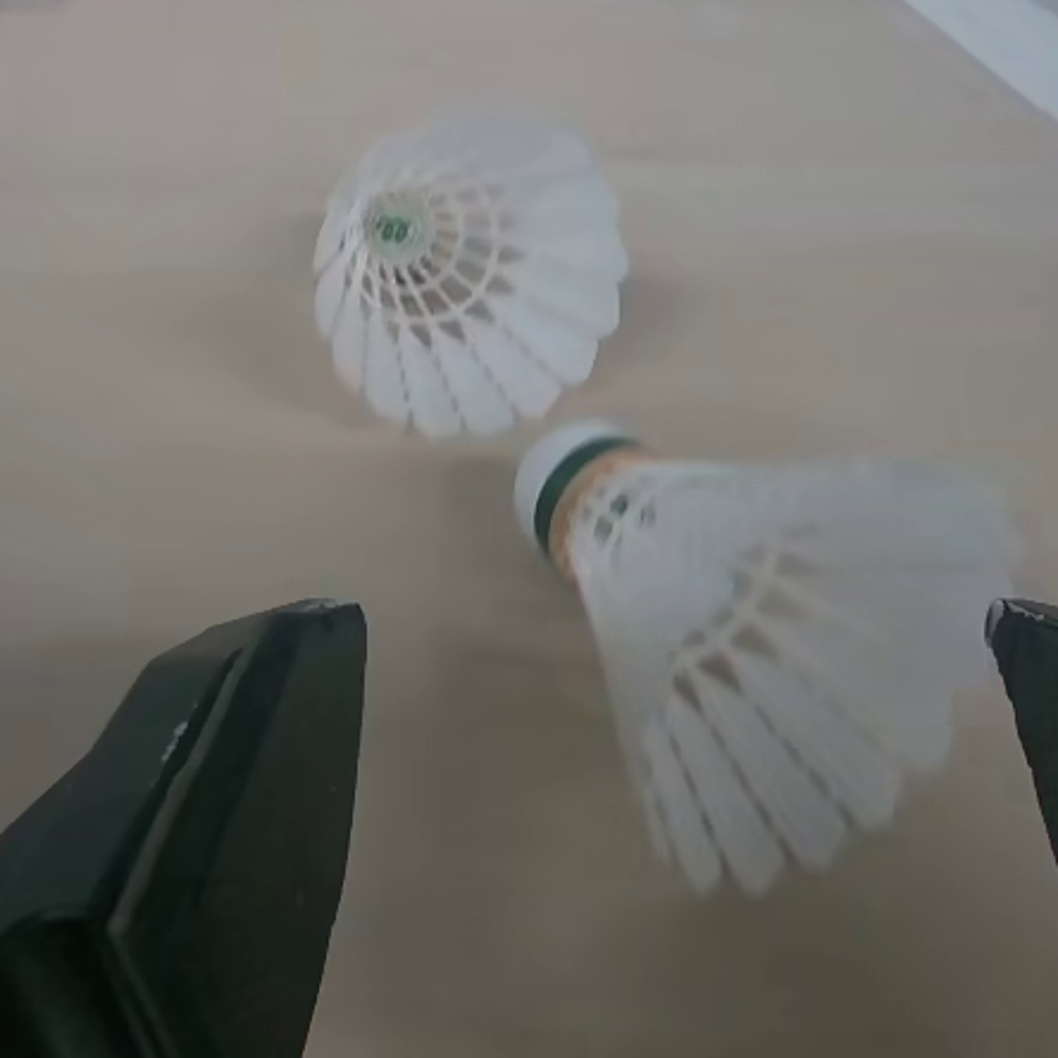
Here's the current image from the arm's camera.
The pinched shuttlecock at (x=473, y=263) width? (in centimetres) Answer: Roughly 6 centimetres.
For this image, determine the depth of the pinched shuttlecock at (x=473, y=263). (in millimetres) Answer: Its depth is about 180 millimetres.
